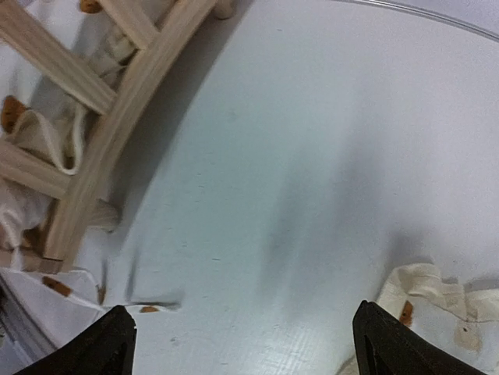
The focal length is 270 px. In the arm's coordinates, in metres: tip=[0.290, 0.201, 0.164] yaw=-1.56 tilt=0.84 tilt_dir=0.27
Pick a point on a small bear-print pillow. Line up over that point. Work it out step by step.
Small bear-print pillow: at (437, 305)
Where the gripper would land: (293, 296)
Error right in the picture ≈ 0.134 m
Error up in the picture ≈ -0.020 m
Picture right, in the arm's axes = (cos(yaw), sin(yaw)) = (cos(-1.56), sin(-1.56)) = (0.011, -1.000)
Picture up, in the arm's axes = (-sin(yaw), cos(yaw)) = (1.000, 0.011)
Move = error right × picture right + error up × picture up = 0.134 × (0.011, -1.000) + (-0.020) × (1.000, 0.011) = (-0.019, -0.134) m
Target = tip + move = (0.290, 0.201) + (-0.019, -0.134) = (0.271, 0.067) m
Distance to move = √((-0.019)² + (-0.134)²) = 0.135 m
Lined up before moving (within 0.02 m)? 0.135 ≥ 0.02, so no
